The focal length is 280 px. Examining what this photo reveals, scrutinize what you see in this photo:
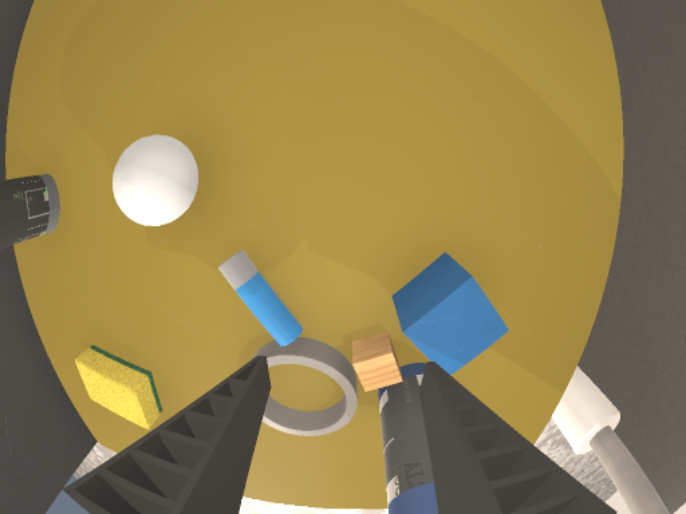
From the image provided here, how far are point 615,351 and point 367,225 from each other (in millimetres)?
586

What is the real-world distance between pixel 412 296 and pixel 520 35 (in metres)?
0.212

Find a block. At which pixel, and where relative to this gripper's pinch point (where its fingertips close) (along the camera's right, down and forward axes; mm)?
(375, 362), offset (21, 20, 69)

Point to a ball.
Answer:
(156, 180)

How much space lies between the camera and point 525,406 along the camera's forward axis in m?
0.227

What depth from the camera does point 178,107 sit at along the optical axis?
0.160m

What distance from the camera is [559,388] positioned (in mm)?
221

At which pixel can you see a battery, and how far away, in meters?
(260, 299), 0.177 meters

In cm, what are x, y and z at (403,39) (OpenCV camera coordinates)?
(4.0, -14.2, 14.4)

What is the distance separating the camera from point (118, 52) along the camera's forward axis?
14.2cm

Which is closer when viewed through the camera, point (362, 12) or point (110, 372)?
point (362, 12)

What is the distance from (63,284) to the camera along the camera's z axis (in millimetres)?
208

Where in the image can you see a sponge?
(119, 386)

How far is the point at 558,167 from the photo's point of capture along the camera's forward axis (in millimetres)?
162

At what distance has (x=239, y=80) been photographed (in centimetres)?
15.5

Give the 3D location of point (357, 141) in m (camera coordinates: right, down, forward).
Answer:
(0.009, -0.072, 0.166)

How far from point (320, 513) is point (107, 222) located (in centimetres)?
212.6

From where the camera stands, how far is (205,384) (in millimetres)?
228

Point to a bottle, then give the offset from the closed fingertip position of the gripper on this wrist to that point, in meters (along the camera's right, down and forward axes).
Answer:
(406, 446), offset (0.037, 0.063, 0.030)

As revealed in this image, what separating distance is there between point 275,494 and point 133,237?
0.370m

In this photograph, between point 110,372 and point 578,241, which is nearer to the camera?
point 578,241

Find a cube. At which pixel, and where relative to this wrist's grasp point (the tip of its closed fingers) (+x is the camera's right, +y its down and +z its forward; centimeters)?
(448, 315), offset (5.6, -1.8, 3.5)
